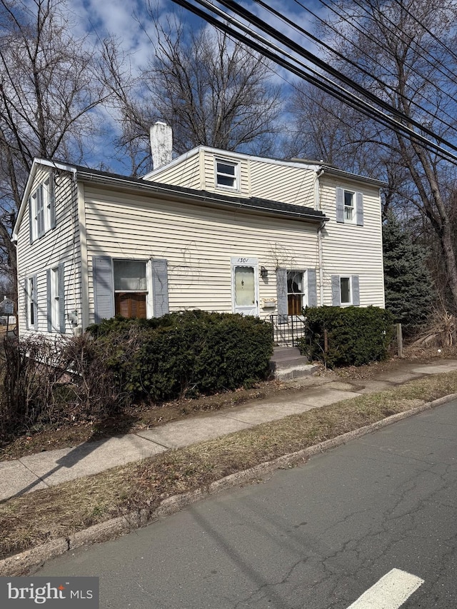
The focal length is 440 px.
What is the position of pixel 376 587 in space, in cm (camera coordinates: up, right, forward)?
(-185, 97, 288)

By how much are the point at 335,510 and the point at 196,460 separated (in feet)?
5.70

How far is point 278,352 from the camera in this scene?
12.1 m

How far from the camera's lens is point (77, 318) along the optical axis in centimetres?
1014

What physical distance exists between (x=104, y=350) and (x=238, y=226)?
6869 millimetres

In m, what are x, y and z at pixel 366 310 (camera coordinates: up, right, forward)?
(-0.18, 3.91, 12.45)

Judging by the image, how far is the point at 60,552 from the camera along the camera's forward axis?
137 inches

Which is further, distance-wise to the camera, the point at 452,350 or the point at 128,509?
the point at 452,350

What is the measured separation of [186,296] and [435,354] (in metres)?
9.06

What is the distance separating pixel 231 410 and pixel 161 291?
14.1 feet

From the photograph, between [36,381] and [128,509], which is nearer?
[128,509]

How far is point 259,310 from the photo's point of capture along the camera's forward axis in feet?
43.5

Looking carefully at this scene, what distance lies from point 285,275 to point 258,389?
17.6 feet

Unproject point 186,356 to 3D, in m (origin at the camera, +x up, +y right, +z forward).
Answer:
(-0.97, -0.79, 8.20)

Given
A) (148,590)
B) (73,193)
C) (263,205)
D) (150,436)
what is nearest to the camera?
(148,590)

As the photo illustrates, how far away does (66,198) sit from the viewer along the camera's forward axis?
1101cm

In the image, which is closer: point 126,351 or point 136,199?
point 126,351

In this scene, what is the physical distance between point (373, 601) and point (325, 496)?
1657mm

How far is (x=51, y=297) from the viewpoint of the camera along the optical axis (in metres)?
12.1

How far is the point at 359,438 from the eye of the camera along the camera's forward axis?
21.0 feet

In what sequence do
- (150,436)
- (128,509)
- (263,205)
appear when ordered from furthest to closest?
(263,205)
(150,436)
(128,509)

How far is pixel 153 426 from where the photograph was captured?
22.5 ft

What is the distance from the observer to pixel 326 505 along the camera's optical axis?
419 centimetres
